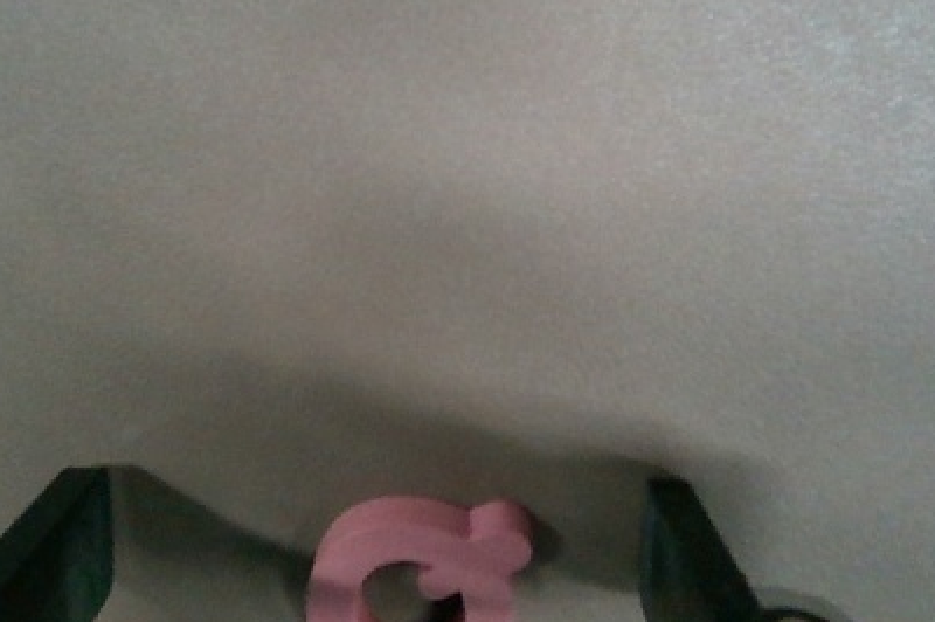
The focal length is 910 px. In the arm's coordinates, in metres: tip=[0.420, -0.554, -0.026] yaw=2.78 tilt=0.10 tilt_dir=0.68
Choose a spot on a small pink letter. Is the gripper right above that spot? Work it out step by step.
Small pink letter: pixel (410, 602)
Going straight down, the gripper lands at: (378, 521)
Offset right in the image ≈ 0.007 m
Offset up in the image ≈ -0.006 m
Image right, in the arm's axes = (cos(yaw), sin(yaw)) = (cos(2.78), sin(2.78)) = (-0.935, 0.354)
Image up, in the arm's axes = (-sin(yaw), cos(yaw)) = (-0.354, -0.935)
Move = offset right × image right + offset up × image up = 0.007 × (-0.935, 0.354) + (-0.006) × (-0.354, -0.935) = (-0.004, 0.008) m
Target = tip + move = (0.420, -0.554) + (-0.004, 0.008) = (0.416, -0.546) m
Distance to move = √((-0.004)² + 0.008²) = 0.009 m
Lined up (within 0.02 m)? 0.009 < 0.02, so yes
